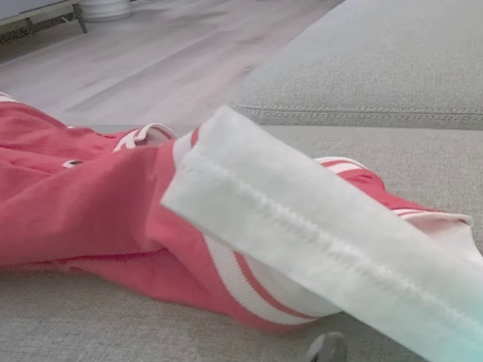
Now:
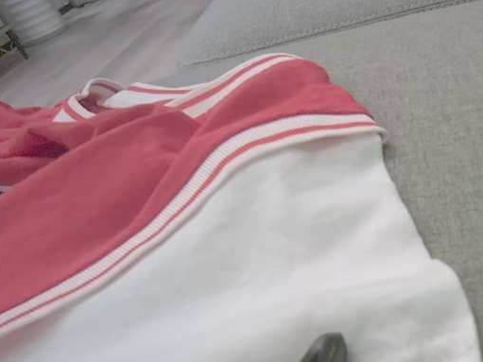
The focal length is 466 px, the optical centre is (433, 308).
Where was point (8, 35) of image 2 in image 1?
[74, 7]
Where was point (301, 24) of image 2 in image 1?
[355, 99]
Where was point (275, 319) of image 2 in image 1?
out of view
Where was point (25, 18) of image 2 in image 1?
out of view
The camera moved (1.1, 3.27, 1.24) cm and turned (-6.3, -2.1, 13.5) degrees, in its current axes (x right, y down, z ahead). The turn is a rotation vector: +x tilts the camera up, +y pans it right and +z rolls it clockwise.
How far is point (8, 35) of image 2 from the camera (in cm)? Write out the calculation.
Match in image 1: (74, 7)
Lens distortion: too large to triangulate
Depth by eye ≈ 221.7 cm
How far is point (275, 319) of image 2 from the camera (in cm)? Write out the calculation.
Match in image 1: out of view, so can't triangulate
Depth by eye ≈ 11.2 cm
